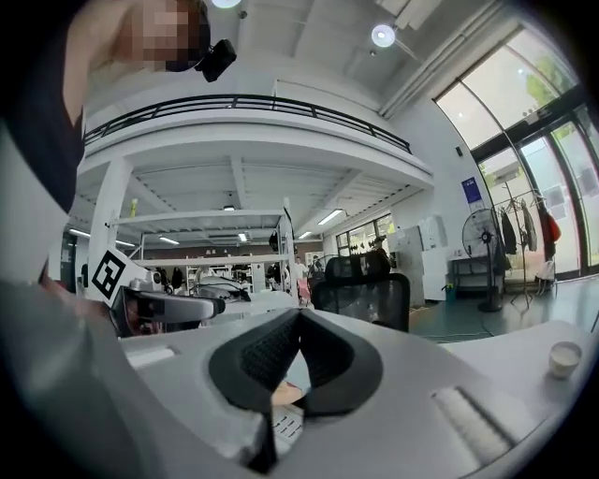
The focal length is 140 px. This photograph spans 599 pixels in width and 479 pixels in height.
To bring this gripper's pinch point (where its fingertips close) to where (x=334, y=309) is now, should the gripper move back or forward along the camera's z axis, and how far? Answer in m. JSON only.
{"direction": "forward", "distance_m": 0.554}

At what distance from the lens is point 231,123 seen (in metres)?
1.243

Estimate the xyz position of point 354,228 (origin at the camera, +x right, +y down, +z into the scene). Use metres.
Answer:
(1.805, -0.351, 4.566)

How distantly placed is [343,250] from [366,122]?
3531mm

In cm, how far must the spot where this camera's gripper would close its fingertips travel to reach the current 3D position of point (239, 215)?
122.2

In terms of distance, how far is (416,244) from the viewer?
7.767 ft

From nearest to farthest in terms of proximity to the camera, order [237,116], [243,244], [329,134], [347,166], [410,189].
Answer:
[237,116]
[329,134]
[347,166]
[410,189]
[243,244]

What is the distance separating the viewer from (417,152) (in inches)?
91.14

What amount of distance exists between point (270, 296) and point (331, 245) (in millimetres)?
3496

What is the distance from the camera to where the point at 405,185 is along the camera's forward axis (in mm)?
2717

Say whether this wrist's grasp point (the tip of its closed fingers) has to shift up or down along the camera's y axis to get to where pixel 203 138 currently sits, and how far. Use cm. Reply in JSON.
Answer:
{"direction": "up", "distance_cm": 111.7}

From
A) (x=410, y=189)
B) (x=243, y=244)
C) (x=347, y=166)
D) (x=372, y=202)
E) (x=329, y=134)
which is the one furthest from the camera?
(x=243, y=244)

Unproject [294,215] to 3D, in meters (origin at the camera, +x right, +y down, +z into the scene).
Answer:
(-0.176, -0.681, 4.040)

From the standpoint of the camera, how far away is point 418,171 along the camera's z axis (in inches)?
79.99

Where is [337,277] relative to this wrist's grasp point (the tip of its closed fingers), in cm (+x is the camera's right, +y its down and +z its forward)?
(20.1, 14.8, 60.8)

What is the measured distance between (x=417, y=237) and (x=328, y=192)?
81.87 inches

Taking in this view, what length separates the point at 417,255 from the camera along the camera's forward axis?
233.1 cm

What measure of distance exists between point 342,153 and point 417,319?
99.34 inches

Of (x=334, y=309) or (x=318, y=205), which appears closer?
(x=334, y=309)

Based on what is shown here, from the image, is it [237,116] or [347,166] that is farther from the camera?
[347,166]

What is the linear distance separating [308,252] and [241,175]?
3.207 meters

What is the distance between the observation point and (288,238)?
3.876 feet

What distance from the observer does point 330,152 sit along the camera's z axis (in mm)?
1538

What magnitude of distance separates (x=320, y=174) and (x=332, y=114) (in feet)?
3.793

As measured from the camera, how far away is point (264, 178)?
2.243m

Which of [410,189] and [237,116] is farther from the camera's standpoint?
[410,189]

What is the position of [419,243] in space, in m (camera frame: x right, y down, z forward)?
(2.358, 0.090, 2.311)
